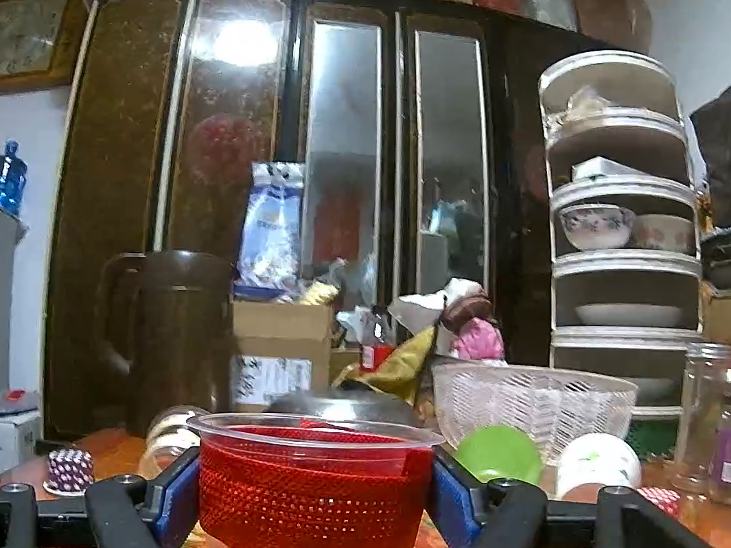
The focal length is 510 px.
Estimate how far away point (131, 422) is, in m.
0.67
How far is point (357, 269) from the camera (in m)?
1.36
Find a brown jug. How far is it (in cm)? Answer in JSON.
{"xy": [178, 306], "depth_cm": 66.5}
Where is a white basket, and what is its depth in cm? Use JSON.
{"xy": [556, 408], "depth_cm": 44.8}
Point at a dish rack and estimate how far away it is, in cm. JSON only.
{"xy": [613, 120], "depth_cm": 56.1}
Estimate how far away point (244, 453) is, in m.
0.11
